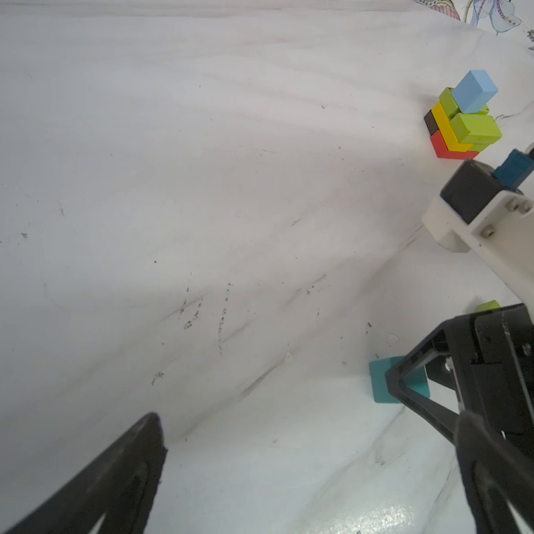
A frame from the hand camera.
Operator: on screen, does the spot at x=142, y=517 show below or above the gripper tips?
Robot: below
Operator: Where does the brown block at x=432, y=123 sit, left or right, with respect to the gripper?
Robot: right
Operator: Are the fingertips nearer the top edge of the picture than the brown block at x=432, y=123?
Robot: no
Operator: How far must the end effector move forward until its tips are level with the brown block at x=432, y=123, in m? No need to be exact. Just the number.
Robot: 0.35
